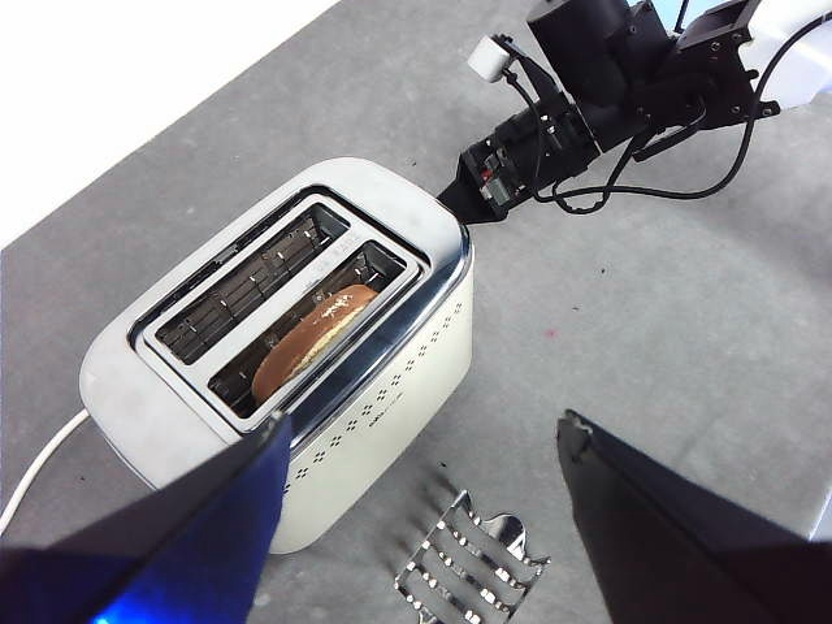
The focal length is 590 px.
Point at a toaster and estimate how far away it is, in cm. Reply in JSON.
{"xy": [169, 371], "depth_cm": 35.7}
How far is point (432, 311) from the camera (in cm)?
37.3
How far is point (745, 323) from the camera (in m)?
0.550
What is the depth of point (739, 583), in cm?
7.0
